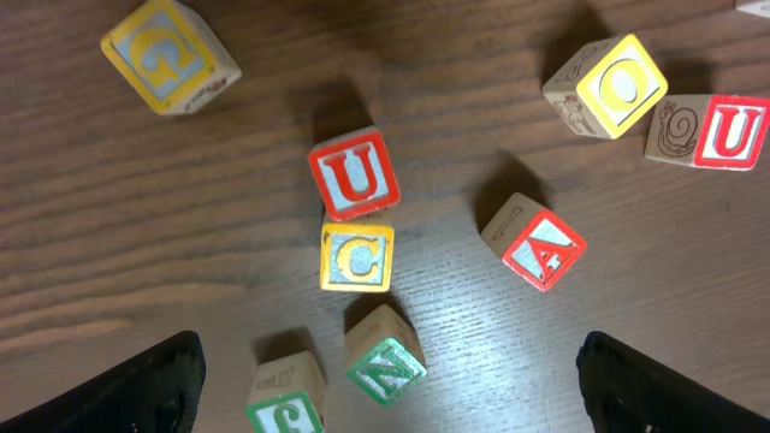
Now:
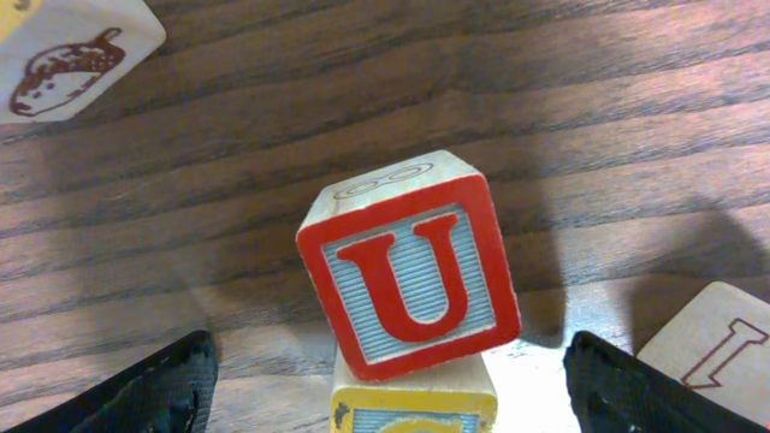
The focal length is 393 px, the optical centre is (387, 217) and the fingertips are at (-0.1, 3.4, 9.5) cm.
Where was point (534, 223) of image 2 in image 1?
[421, 164]
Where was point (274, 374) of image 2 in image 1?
[291, 247]
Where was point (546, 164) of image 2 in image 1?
[425, 133]
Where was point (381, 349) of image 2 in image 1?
[342, 204]
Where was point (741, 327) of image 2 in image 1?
[516, 209]
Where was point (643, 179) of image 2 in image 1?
[473, 141]
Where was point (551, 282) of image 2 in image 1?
[433, 196]
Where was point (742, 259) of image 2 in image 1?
[528, 182]
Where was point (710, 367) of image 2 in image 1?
[502, 228]
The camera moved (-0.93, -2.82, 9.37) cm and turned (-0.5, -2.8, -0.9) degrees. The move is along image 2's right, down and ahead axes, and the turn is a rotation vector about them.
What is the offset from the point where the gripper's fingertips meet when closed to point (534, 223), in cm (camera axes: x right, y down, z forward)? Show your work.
Match in image 1: (421, 164)
Lens distortion: small
Corrected for the turn = (421, 164) rotated by (0.5, 2.8, 0.9) degrees = (441, 161)
Parallax in x = 441 - 534 = -93 px
Pixels from centre = 441 - 387 = 54 px
Depth = (focal length * move right - pixels from centre * move ahead) / parallax = (393 * (-0.93) - 54 * 9.37) / (-93) = (-365.49 - 505.98) / (-93) = -871.47 / (-93) = 9.4 cm
Right of the camera = (x - centre x) * depth / focal length = (534 - 387) * 9.4 / 393 = 3.5 cm
Down from the camera = (y - centre y) * depth / focal length = (223 - 217) * 9.4 / 393 = 0.1 cm
From the fingertips = (right, down, depth) - fingertips = (3.5, 0.1, 9.4) - (-0.1, 3.4, 9.5) = (3.6, -3.3, -0.1) cm
Would closing now pinch that exact spot? no
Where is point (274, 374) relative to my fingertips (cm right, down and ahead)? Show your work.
Match in image 1: (291, 247)
Lens distortion: small
Corrected for the turn = (291, 247) rotated by (0.5, 2.8, 0.9) degrees = (311, 242)
Parallax in y = 242 - 374 = -132 px
Pixels from centre = 242 - 217 = 25 px
Depth = (focal length * move down - pixels from centre * move ahead) / parallax = (393 * (-2.82) - 25 * 9.37) / (-132) = (-1108.26 - 234.25) / (-132) = -1342.51 / (-132) = 10.2 cm
Right of the camera = (x - centre x) * depth / focal length = (274 - 387) * 10.2 / 393 = -2.9 cm
Down from the camera = (y - centre y) * depth / focal length = (374 - 217) * 10.2 / 393 = 4.1 cm
From the fingertips = (right, down, depth) - fingertips = (-2.9, 4.1, 10.2) - (-0.1, 3.4, 9.5) = (-2.8, 0.7, 0.7) cm
Would closing now pinch that exact spot? maybe
